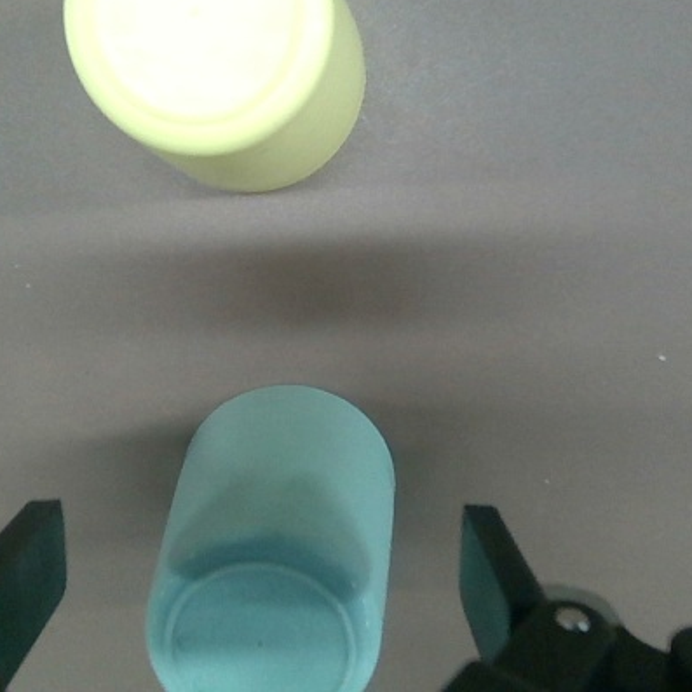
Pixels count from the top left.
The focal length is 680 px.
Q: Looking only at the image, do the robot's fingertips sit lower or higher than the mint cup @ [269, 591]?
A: Higher.
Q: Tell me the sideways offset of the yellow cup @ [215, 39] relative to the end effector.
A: 0.010 m to the left.
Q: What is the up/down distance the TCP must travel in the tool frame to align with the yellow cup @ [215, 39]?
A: 0.111 m up.
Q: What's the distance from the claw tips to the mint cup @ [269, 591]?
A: 0.017 m.
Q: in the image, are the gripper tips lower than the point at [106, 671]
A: No.
